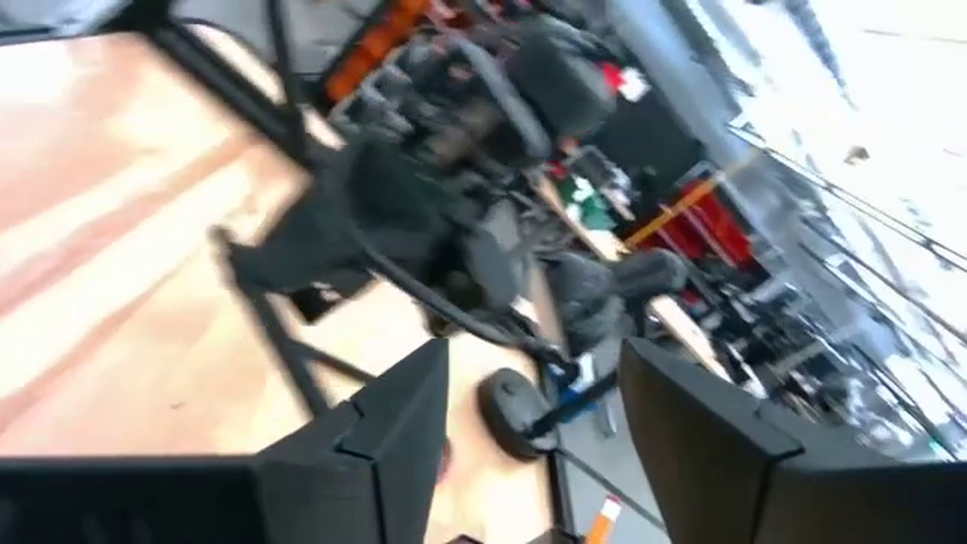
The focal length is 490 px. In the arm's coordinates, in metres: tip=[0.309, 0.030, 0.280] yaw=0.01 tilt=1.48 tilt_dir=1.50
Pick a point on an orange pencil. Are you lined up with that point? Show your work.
Orange pencil: pixel (606, 516)
Spot straight below the gripper: below the picture
Offset right in the picture ≈ 0.293 m
Offset up in the picture ≈ 0.194 m
Picture right, in the arm's axes = (cos(yaw), sin(yaw)) = (cos(0.01), sin(0.01)) = (1.000, 0.010)
Picture up, in the arm's axes = (-sin(yaw), cos(yaw)) = (-0.010, 1.000)
Move = offset right × picture right + offset up × picture up = 0.293 × (1.000, 0.010) + 0.194 × (-0.010, 1.000) = (0.291, 0.197) m
New position = tip + move = (0.309, 0.030) + (0.291, 0.197) = (0.600, 0.227) m
Length of the move = √(0.291² + 0.197²) = 0.351 m
Lined up (within 0.02 m)? 0.351 ≥ 0.02, so no
